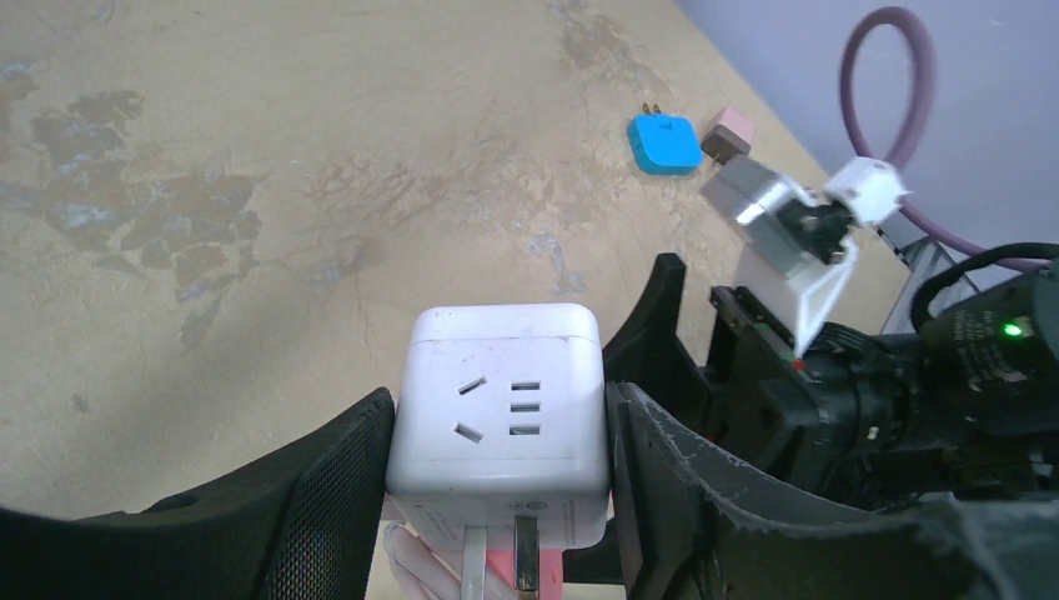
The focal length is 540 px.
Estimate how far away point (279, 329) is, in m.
0.322
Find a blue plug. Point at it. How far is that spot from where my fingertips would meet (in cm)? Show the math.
Where the fingertips would meet: at (508, 393), depth ≈ 14.8 cm
Blue plug: at (663, 140), depth ≈ 48.4 cm
Forward = object depth - fingertip depth = 48.4 - 14.8 = 33.6 cm
Right of the fingertips ≈ 12.2 cm
Down from the fingertips ≈ -17.2 cm
Distance = √(forward² + right² + down²) = √(33.6² + 12.2² + (-17.2)²) = 39.7 cm
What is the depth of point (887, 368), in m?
0.223
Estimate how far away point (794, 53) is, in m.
0.588
